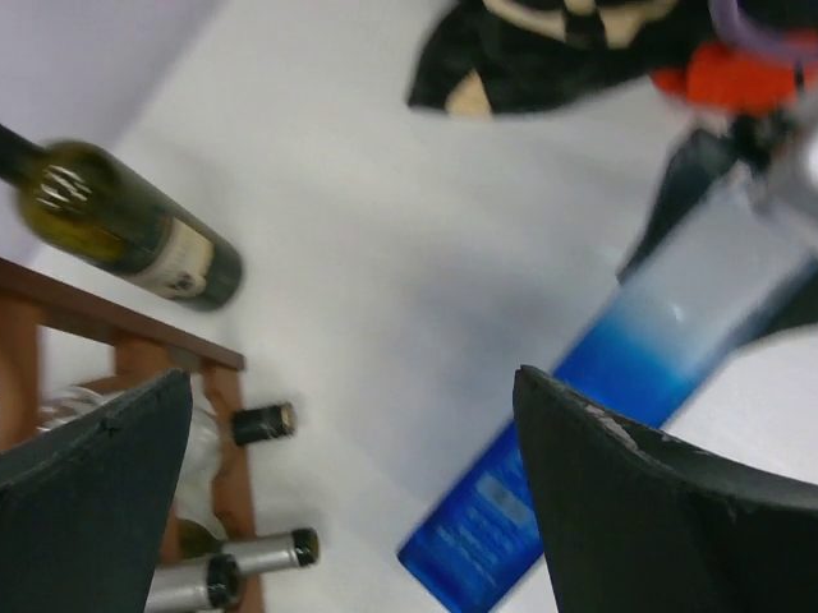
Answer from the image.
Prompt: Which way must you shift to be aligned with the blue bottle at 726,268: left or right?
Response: right

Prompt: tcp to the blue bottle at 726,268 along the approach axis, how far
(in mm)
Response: Around 101mm to go.

